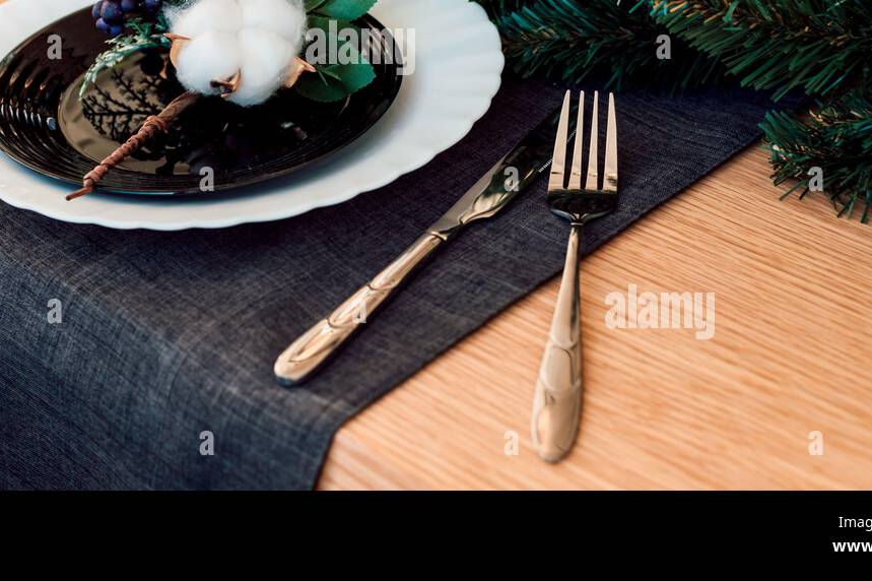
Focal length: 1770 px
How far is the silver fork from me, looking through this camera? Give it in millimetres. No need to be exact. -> 754
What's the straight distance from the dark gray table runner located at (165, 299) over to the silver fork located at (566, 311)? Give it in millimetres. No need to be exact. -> 175
